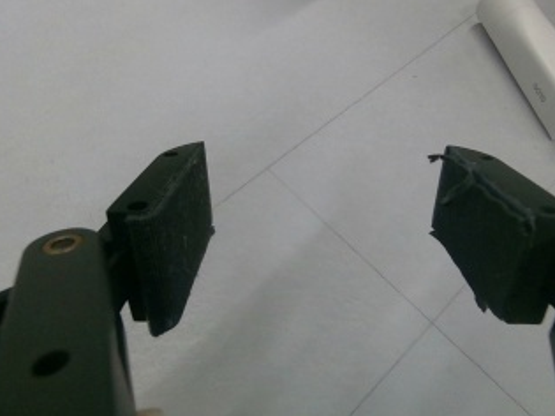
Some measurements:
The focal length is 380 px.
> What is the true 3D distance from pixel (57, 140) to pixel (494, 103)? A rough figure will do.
~212 millimetres
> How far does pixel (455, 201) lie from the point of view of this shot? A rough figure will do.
About 97 millimetres from the camera.
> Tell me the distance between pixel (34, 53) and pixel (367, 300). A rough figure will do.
Somewhere around 217 millimetres.
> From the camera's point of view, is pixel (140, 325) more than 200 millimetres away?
No
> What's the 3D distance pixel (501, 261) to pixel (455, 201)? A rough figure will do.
Just about 22 millimetres.
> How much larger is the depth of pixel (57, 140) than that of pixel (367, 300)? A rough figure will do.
Just about 42 millimetres.
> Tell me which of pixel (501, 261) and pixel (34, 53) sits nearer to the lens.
Pixel (501, 261) sits closer.
